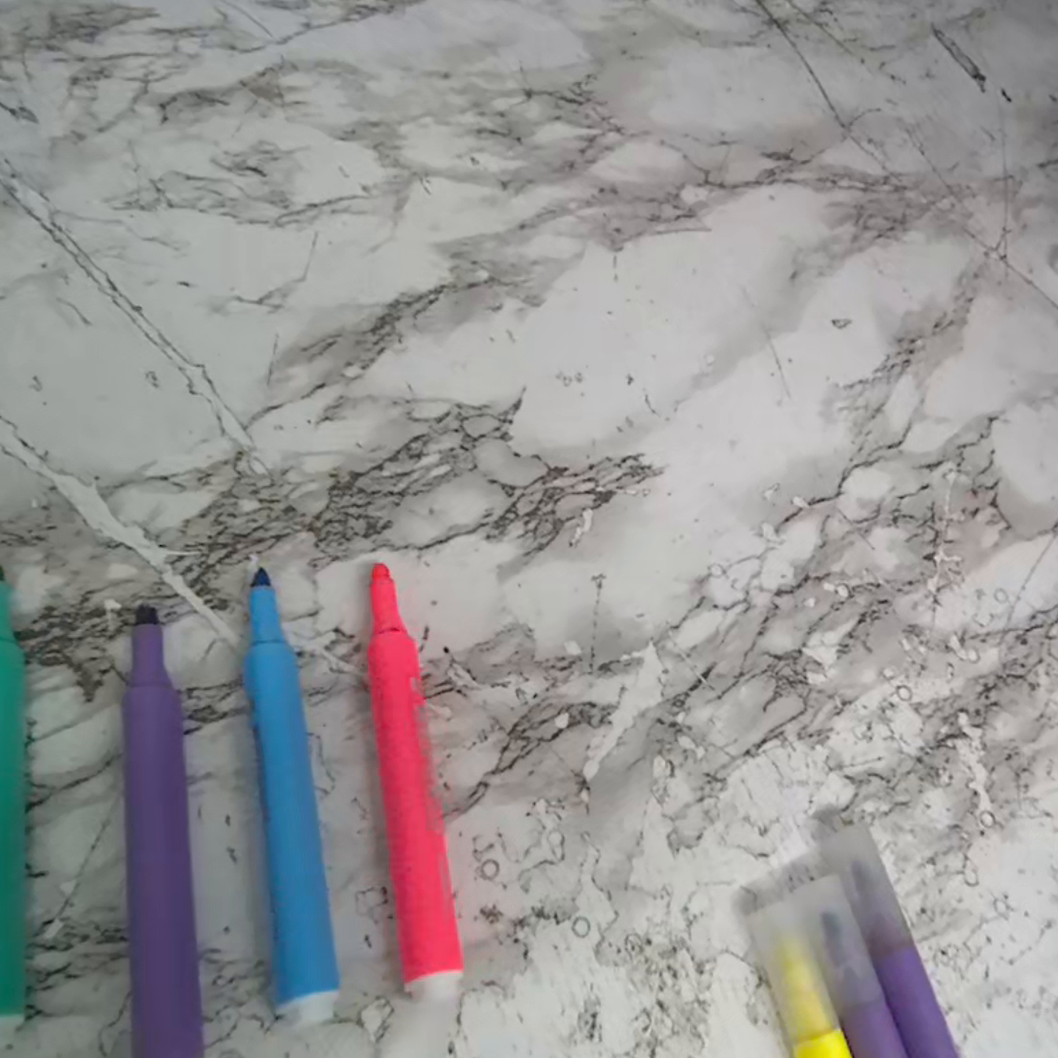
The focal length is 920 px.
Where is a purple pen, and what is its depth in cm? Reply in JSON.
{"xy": [152, 724], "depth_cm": 25.0}
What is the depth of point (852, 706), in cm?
31.2
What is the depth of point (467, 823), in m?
0.27
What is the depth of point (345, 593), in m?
0.29
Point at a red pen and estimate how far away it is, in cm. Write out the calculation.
Pixel: (418, 849)
Opposite edges: (383, 564), (436, 995)
Size in pixels = sqrt((436 - 383)^2 + (995 - 564)^2) = 434 px
Actual size: about 12.0 cm
Depth = focal length * actual size / size in pixels = 920 * 12.0 / 434 = 25.4 cm
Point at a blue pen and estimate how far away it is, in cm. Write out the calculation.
Pixel: (299, 890)
Opposite edges: (266, 573), (310, 1021)
Size in pixels = sqrt((310 - 266)^2 + (1021 - 573)^2) = 450 px
Actual size: about 11.9 cm
Depth = focal length * actual size / size in pixels = 920 * 11.9 / 450 = 24.3 cm
